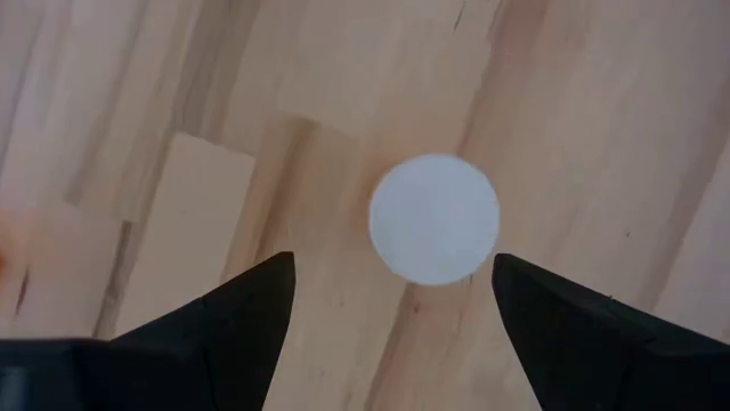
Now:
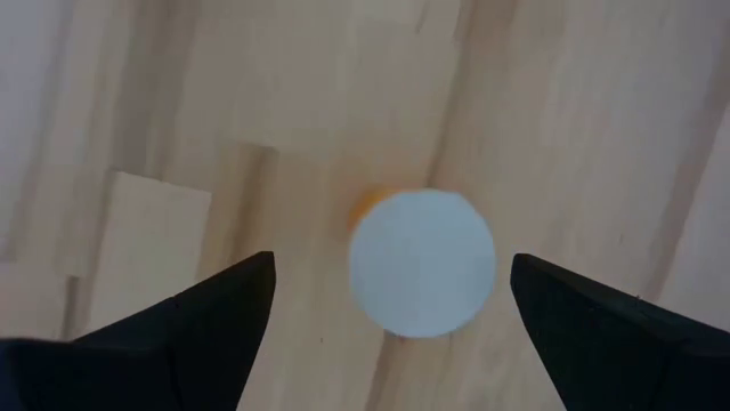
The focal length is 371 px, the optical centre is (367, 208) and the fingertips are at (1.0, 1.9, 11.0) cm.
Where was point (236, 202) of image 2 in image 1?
[278, 167]
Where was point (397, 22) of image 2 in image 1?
[437, 22]
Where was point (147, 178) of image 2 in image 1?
[202, 139]
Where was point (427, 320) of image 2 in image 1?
[440, 269]
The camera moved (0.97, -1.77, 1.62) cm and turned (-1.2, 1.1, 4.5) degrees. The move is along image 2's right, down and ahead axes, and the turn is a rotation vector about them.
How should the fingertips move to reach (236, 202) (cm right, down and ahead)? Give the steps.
Same point in image 1: (278, 167)
Lens distortion: small
Corrected for the turn = (278, 167) rotated by (1.2, -1.1, -4.5) degrees = (267, 166)
Disparity in y = 166 - 202 = -36 px
Pixels from centre = 166 - 208 = -42 px
Depth = (focal length × move down - pixels from centre × move ahead) / disparity = (371 × (-1.77) - (-42) × 1.62) / (-36) = (-656.67 - (-68.04)) / (-36) = -588.63 / (-36) = 16.4 cm
Right of the camera = (x - centre x) × depth / focal length = (236 - 367) × 16.4 / 371 = -5.8 cm
Down from the camera = (y - centre y) × depth / focal length = (202 - 208) × 16.4 / 371 = -0.3 cm
From the fingertips = (right, down, depth) - fingertips = (-5.8, -0.3, 16.4) - (1.0, 1.9, 11.0) = (-6.8, -2.2, 5.4) cm
Between the fingers? no
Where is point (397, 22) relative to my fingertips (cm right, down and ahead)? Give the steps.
Same point in image 1: (437, 22)
Lens distortion: small
Corrected for the turn = (437, 22) rotated by (1.2, -1.1, -4.5) degrees = (415, 8)
Disparity in x = 415 - 397 = 18 px
Pixels from centre = 415 - 367 = 48 px
Depth = (focal length × move right - pixels from centre × move ahead) / disparity = (371 × 0.97 - 48 × 1.62) / 18 = (359.87 - 77.76) / 18 = 282.11 / 18 = 15.7 cm
Right of the camera = (x - centre x) × depth / focal length = (397 - 367) × 15.7 / 371 = 1.3 cm
Down from the camera = (y - centre y) × depth / focal length = (22 - 208) × 15.7 / 371 = -7.9 cm
From the fingertips = (right, down, depth) - fingertips = (1.3, -7.9, 15.7) - (1.0, 1.9, 11.0) = (0.3, -9.8, 4.7) cm
Between the fingers? no
